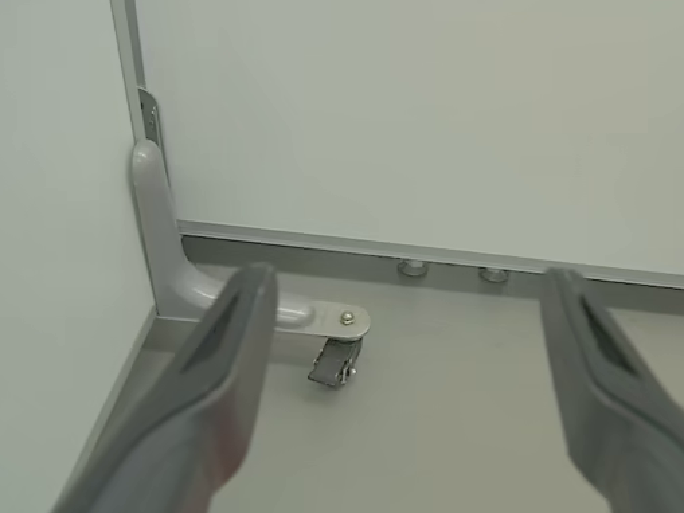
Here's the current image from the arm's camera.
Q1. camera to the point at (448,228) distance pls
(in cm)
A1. 72.0 cm.

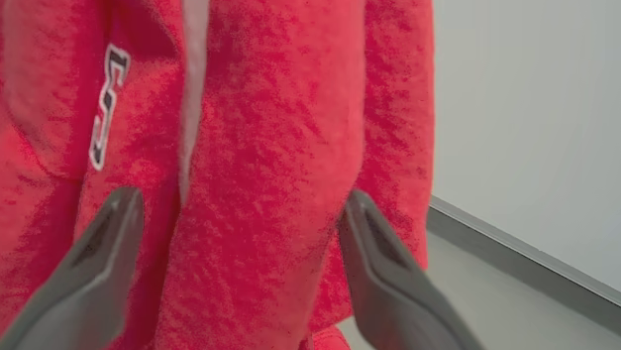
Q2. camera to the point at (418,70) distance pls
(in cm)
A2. 11.9 cm.

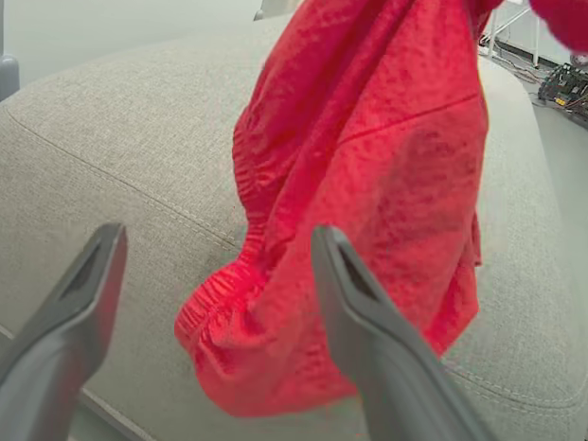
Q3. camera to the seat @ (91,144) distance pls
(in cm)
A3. 34.8 cm.

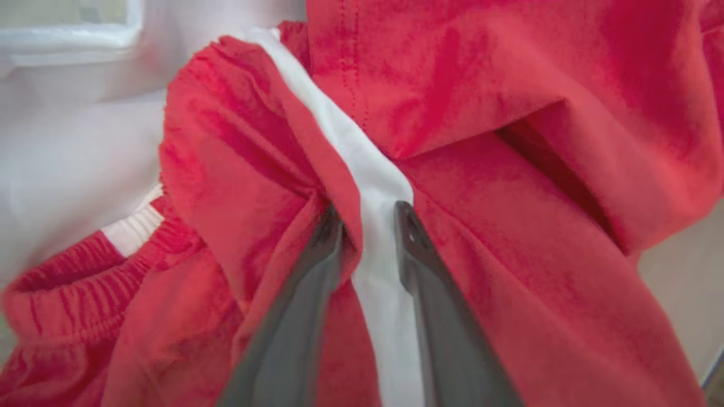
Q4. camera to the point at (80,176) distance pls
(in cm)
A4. 8.9 cm.

